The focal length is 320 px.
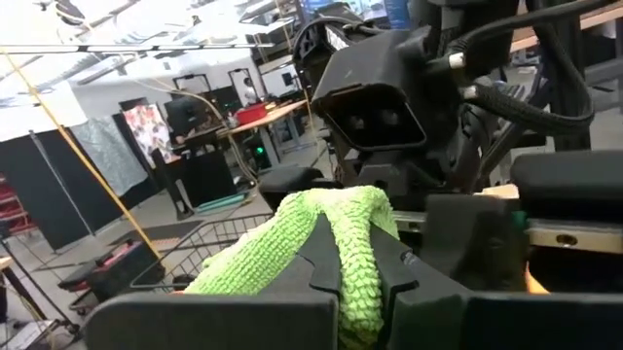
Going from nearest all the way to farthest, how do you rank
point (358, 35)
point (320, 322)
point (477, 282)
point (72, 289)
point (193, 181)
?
point (320, 322) < point (477, 282) < point (358, 35) < point (72, 289) < point (193, 181)

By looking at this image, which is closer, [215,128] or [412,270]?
[412,270]

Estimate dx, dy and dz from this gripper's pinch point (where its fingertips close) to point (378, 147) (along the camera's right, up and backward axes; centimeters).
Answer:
(2.3, 3.5, -5.3)

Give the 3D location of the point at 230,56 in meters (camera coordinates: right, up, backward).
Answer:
(-1.407, 2.041, -5.273)

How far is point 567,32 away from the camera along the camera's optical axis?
1.448 ft

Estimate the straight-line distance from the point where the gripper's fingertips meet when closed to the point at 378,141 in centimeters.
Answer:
6.9

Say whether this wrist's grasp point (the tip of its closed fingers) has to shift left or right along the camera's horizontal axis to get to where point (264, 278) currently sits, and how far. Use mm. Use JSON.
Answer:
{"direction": "left", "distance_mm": 25}

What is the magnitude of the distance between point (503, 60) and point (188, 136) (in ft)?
15.811

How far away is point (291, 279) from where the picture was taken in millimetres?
64

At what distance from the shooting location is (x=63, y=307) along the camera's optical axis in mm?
2629

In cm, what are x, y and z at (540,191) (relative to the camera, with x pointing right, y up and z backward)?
(8.2, -0.5, -11.3)

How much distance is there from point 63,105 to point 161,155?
1.620m

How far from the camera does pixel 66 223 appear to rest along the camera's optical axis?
13.503 feet

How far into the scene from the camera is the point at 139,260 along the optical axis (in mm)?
2583

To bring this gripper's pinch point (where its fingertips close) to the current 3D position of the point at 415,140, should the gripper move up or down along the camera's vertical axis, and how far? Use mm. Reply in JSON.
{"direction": "up", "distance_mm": 38}

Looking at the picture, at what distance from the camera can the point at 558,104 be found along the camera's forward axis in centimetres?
47.8

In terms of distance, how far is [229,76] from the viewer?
5.299 meters

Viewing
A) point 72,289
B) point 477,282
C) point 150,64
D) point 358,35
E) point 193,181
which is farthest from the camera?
point 150,64

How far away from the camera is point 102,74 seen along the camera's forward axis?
477.9 cm

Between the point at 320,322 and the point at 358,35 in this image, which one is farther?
the point at 358,35

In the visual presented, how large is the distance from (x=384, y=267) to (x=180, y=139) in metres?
4.909

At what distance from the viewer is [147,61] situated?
4961 mm

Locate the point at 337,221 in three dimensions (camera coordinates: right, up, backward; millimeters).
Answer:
(7, -13, -93)

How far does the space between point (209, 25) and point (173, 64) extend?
855 mm

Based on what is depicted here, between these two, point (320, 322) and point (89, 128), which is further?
point (89, 128)

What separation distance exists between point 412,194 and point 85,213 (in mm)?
5219

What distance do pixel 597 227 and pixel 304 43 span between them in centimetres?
39.1
